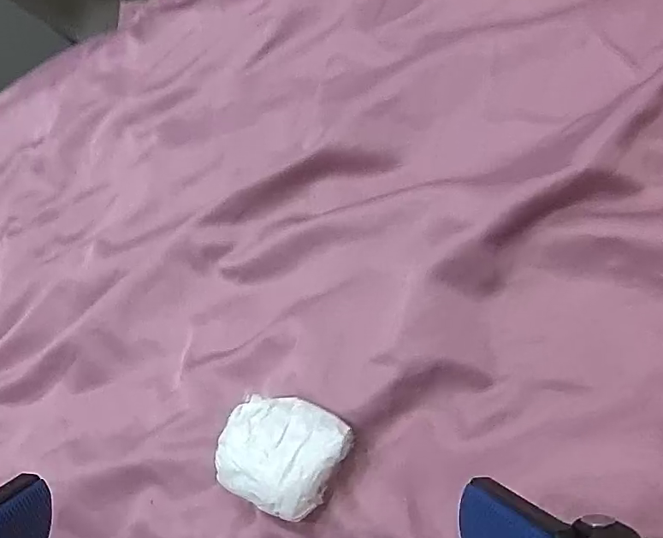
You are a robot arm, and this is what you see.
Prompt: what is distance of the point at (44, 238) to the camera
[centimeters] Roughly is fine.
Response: 42 centimeters

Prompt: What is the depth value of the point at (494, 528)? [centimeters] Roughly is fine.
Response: 11 centimeters

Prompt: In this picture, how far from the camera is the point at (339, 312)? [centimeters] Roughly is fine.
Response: 27 centimeters

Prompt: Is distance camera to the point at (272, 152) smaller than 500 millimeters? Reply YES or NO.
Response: YES

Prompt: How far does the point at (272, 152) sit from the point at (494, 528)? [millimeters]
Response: 270 millimeters

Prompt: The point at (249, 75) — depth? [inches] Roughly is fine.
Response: 16 inches

